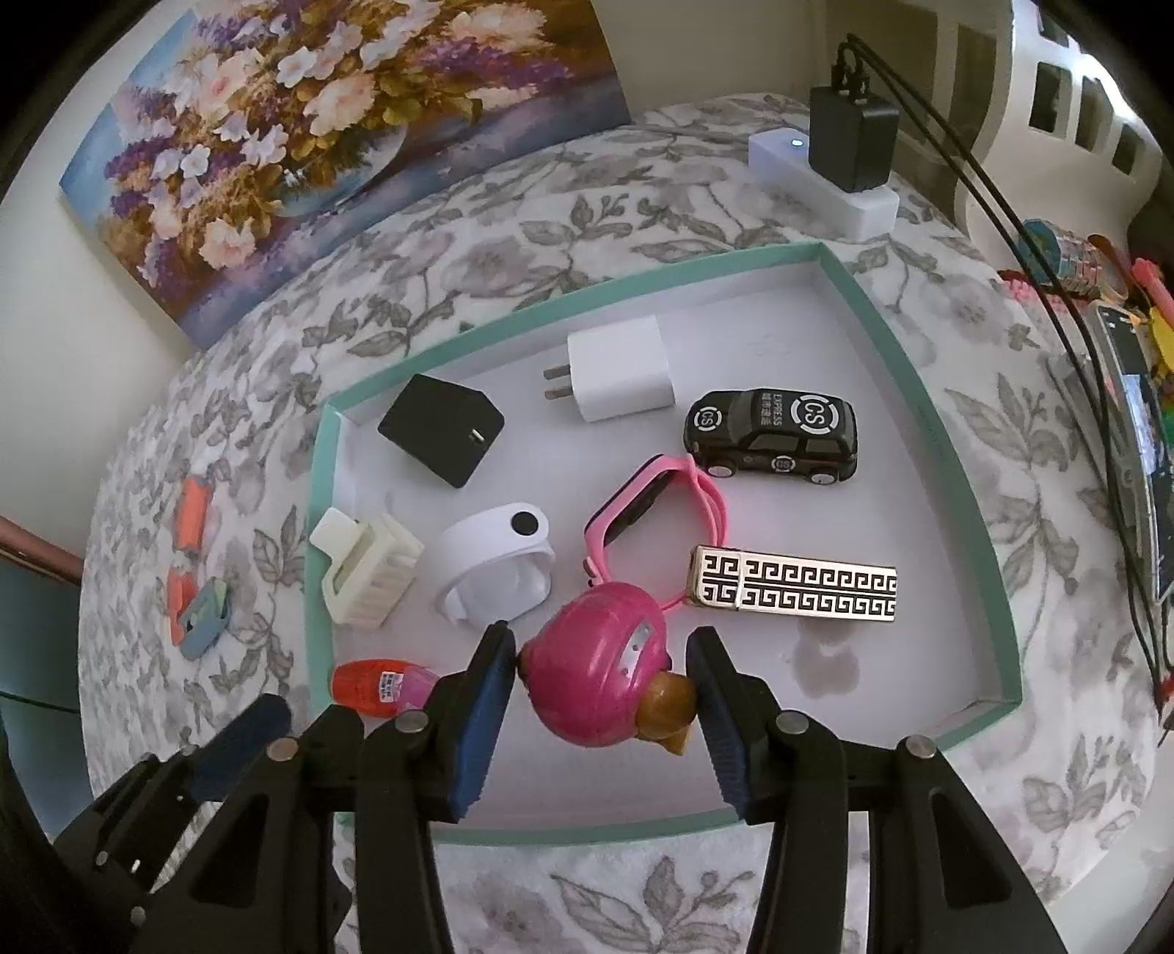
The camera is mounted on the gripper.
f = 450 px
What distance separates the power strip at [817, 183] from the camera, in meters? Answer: 0.203 m
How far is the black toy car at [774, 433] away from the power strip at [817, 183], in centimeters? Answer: 20.1 cm
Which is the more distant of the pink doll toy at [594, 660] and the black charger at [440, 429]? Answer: the black charger
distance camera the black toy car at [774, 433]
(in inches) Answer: 6.2 in
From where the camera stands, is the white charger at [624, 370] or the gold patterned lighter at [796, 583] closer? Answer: the gold patterned lighter
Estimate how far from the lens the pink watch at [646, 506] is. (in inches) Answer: 7.0 in
